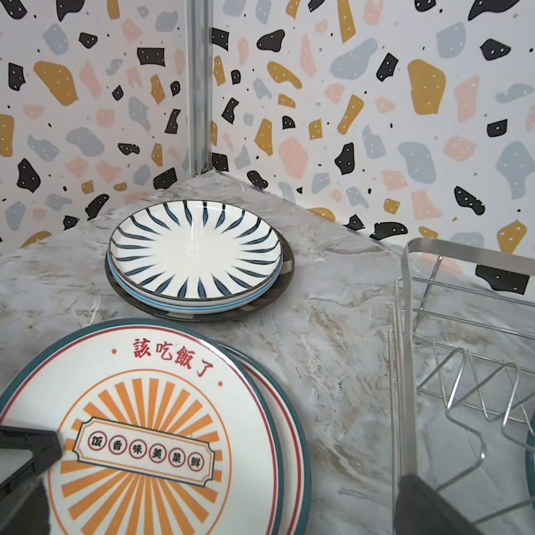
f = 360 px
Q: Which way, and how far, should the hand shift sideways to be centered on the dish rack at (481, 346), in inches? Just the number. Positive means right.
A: 10.7
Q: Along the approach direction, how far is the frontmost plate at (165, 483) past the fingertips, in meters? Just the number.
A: 0.092
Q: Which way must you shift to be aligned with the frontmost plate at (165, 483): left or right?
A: left
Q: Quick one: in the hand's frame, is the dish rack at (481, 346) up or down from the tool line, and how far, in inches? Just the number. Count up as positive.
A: -5.0
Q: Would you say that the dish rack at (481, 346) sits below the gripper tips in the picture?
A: no
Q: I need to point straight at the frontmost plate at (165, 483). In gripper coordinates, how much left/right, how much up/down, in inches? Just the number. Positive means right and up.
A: [-1.4, -4.7]
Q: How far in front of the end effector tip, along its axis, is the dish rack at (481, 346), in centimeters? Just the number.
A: 24.4
